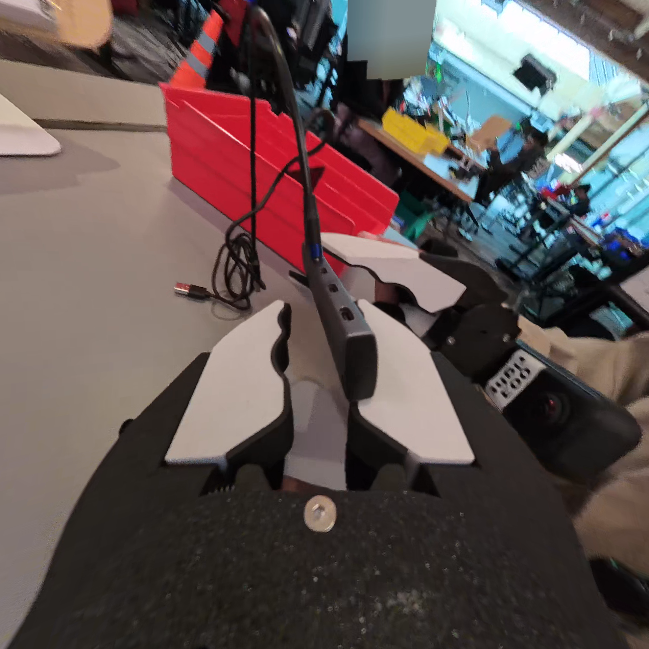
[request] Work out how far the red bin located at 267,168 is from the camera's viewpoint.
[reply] 30.6 centimeters
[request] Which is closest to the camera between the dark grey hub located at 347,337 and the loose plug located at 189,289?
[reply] the dark grey hub
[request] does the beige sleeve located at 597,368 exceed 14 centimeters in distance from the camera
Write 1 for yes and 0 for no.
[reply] 1
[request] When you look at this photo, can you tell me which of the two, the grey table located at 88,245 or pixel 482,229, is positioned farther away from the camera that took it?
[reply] pixel 482,229
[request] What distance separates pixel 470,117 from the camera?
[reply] 433.8 centimeters
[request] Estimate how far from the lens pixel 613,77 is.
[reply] 435.1 centimeters
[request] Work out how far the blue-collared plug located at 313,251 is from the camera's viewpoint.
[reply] 12.3 centimeters
